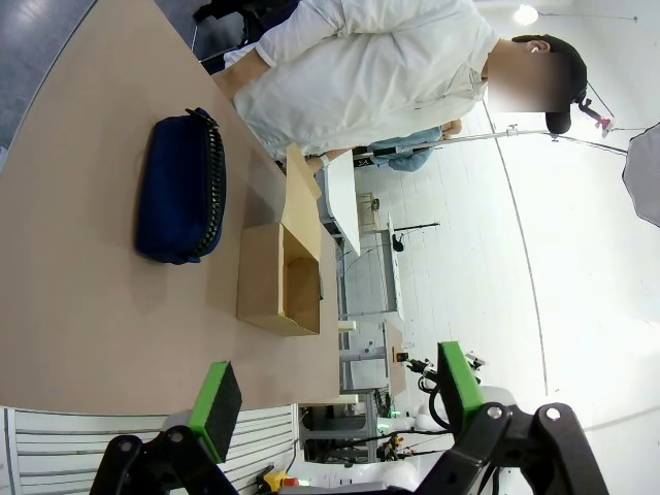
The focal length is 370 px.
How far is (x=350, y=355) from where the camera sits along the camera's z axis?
2763mm

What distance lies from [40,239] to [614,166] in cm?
537.7

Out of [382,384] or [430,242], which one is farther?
[430,242]

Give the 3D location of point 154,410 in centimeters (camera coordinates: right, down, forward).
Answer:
(-22.7, 20.3, 41.5)

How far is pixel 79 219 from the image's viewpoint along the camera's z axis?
344mm

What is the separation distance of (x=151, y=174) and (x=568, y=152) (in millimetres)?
5049

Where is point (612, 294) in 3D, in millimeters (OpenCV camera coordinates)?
(3260, 475, 3459)

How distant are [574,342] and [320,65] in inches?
162.46

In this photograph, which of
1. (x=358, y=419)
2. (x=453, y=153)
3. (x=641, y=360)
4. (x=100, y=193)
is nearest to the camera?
(x=100, y=193)

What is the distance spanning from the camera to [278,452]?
100.0 cm

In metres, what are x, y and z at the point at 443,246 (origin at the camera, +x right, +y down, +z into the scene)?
(1.346, -0.077, 4.316)

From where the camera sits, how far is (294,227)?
2.522 ft

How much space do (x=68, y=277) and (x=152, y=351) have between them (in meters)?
0.158

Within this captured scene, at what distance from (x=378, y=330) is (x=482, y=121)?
291.1cm

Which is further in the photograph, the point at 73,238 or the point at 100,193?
the point at 100,193

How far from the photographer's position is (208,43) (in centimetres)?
207.6

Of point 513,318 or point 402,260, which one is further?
point 402,260

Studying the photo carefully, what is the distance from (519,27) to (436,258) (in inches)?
141.94

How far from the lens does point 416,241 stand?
14.508ft

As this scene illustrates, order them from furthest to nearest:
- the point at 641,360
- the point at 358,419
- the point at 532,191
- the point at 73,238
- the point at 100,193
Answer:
the point at 532,191, the point at 641,360, the point at 358,419, the point at 100,193, the point at 73,238

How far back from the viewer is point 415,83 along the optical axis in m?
0.762

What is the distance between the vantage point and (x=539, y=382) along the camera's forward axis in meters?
3.500

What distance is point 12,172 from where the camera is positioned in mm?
256
